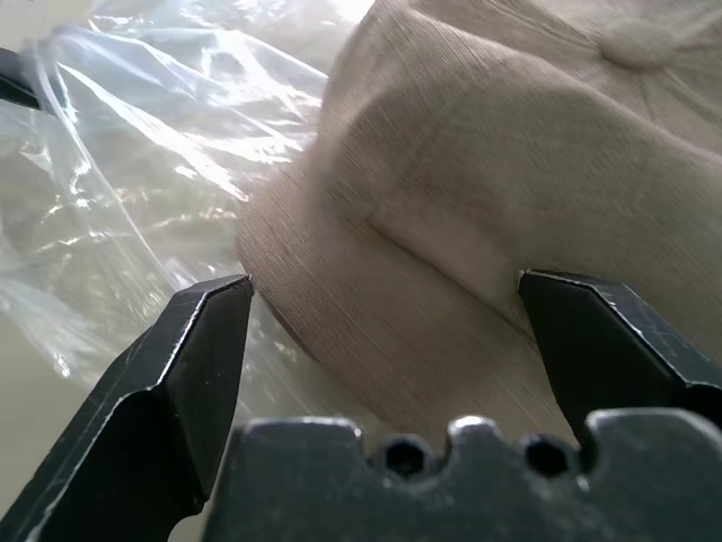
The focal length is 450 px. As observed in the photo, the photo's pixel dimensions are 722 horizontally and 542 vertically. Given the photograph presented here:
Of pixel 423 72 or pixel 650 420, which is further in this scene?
pixel 423 72

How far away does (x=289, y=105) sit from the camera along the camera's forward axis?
0.141 meters

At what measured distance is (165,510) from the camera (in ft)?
0.203

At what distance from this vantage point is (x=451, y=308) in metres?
0.101

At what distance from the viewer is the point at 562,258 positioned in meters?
0.095

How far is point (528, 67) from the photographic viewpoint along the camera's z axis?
0.091 metres

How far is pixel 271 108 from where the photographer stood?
14.1cm

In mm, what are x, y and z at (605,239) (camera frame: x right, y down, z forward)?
(51, -6, 91)

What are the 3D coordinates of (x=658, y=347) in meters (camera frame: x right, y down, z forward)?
(0.044, 0.011, 0.064)

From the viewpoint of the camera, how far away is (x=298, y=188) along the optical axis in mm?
112

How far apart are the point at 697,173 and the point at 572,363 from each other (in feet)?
0.149

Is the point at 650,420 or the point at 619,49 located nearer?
the point at 650,420

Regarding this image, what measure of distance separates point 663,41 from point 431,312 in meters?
0.090

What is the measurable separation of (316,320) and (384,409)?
2.5 centimetres

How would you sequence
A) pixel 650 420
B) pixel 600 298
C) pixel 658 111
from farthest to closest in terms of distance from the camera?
pixel 658 111 > pixel 600 298 > pixel 650 420

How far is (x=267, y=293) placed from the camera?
0.104 meters

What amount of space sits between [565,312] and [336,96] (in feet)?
0.250

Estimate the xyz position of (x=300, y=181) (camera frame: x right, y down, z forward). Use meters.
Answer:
(-0.014, -0.023, 0.113)

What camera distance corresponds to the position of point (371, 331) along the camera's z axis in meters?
0.100

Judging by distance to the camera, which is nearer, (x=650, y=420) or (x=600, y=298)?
(x=650, y=420)

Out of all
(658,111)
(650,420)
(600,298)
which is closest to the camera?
(650,420)

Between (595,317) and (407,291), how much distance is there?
39 mm

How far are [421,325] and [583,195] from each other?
43 millimetres
